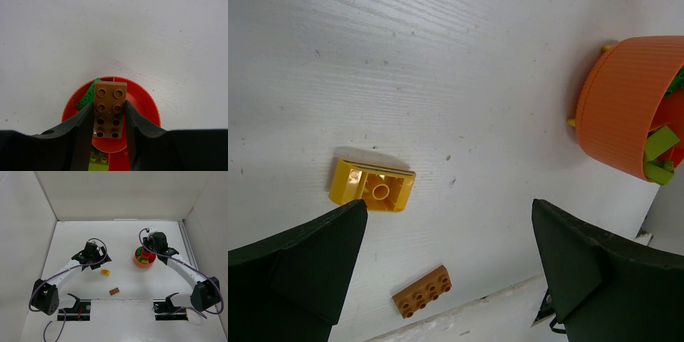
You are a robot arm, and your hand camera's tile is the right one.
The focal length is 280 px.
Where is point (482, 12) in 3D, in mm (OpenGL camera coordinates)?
(20, 130, -221)

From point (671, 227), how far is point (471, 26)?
2.345ft

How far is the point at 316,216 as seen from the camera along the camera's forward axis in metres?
0.212

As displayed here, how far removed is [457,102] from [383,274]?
178 mm

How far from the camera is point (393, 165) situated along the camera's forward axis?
23.1 centimetres

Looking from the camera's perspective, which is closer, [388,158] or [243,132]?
[243,132]

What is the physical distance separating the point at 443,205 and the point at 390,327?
0.506 ft

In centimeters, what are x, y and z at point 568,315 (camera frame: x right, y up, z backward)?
(4.1, -5.2, -10.2)

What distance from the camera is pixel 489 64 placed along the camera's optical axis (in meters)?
0.243

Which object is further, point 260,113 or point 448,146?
point 448,146

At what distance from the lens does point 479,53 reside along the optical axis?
0.233 m

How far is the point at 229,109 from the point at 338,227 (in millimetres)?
110

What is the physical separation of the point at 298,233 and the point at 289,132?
11.0cm

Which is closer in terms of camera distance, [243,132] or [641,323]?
[641,323]

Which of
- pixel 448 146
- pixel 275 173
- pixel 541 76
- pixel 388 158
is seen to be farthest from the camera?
pixel 541 76

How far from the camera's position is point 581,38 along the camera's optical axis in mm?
292

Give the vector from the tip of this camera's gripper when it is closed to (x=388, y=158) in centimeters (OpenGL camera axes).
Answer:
(-5.1, 3.0, -7.7)

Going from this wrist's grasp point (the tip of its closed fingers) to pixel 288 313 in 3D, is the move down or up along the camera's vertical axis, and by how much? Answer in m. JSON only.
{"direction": "down", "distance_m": 0.025}

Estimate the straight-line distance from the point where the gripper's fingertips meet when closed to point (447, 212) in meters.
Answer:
0.138

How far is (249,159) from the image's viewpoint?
0.571ft

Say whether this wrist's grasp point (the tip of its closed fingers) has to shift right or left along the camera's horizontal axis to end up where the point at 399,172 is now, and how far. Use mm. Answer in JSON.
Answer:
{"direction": "left", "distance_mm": 40}

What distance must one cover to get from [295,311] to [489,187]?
9.27 inches

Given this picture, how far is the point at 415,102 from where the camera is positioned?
0.221 meters

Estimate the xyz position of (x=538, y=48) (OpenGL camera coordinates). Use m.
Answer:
(0.078, 0.121, -0.267)

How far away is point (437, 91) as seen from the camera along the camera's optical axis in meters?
0.227

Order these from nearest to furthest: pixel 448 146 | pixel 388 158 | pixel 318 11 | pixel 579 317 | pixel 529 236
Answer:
pixel 579 317 → pixel 318 11 → pixel 388 158 → pixel 448 146 → pixel 529 236

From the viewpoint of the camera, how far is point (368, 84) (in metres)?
0.196
